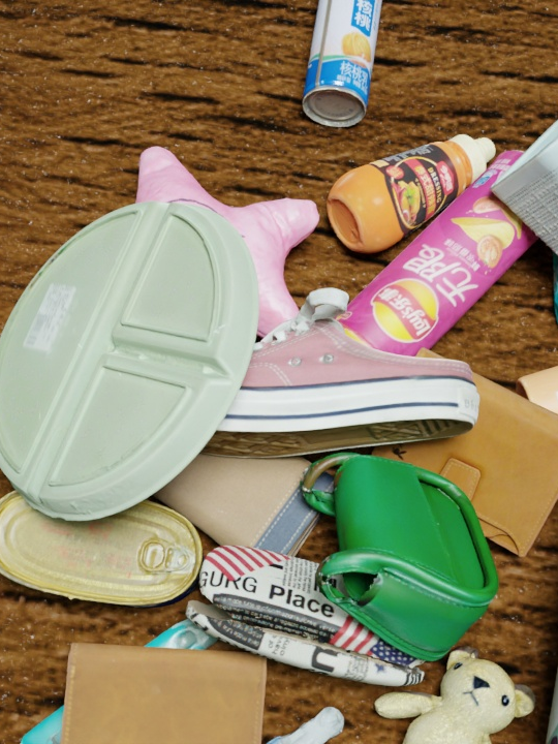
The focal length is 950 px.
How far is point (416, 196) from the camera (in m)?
0.718
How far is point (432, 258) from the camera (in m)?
0.682
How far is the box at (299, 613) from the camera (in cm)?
62.0
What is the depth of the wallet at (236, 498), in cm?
68.1
